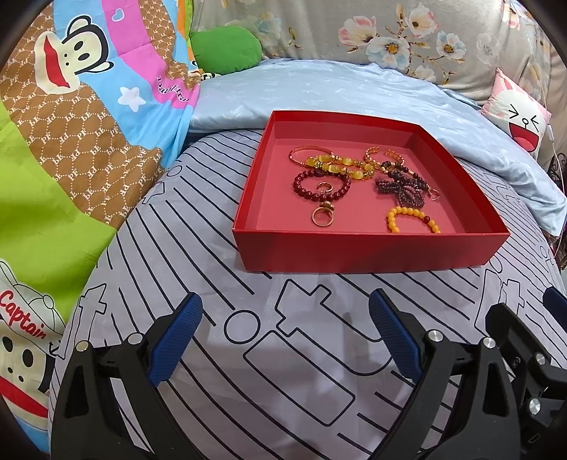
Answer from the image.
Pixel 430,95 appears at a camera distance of 0.559 meters.
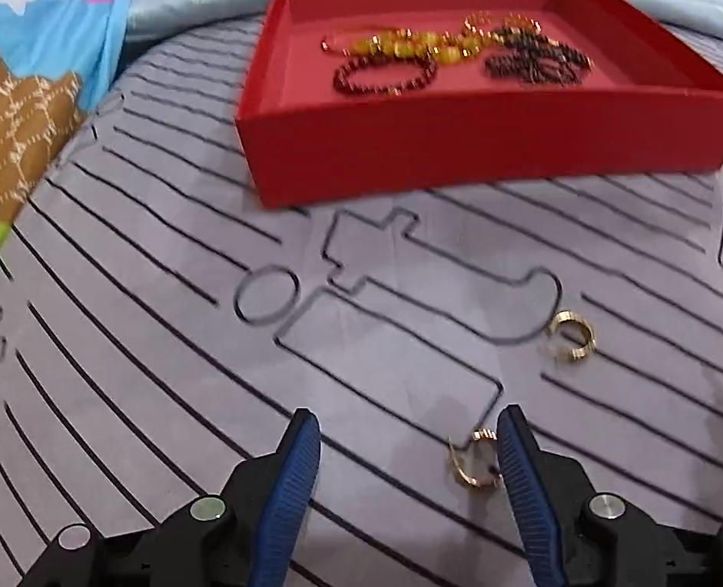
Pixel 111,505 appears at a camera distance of 0.130 meters.
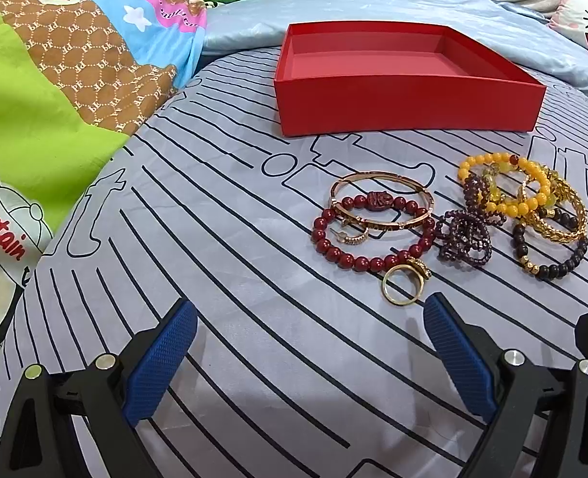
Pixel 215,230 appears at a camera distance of 0.175 meters.
